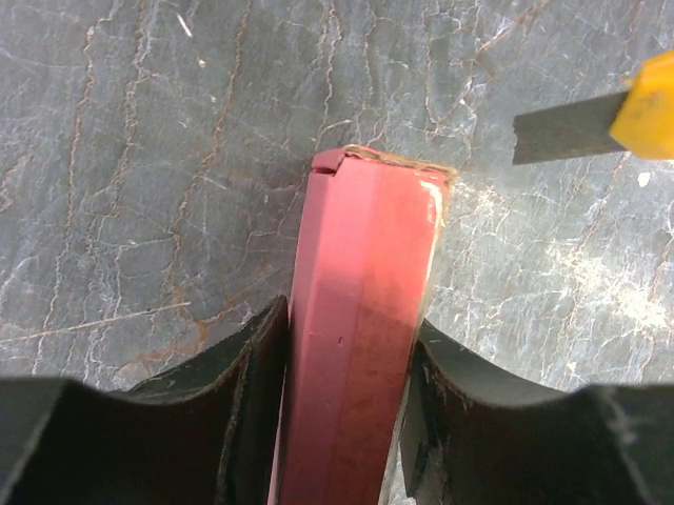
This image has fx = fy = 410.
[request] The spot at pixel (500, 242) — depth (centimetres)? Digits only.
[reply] 18.7
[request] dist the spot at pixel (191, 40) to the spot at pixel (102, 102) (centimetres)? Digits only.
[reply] 3.8
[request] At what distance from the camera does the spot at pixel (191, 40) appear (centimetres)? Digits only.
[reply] 14.6
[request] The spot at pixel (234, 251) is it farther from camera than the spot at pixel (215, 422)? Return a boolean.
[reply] true
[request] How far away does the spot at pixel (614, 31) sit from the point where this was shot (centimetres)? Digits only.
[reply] 17.7
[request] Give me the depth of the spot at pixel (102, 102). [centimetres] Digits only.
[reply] 14.4
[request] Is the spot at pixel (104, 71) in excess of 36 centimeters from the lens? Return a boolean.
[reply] false
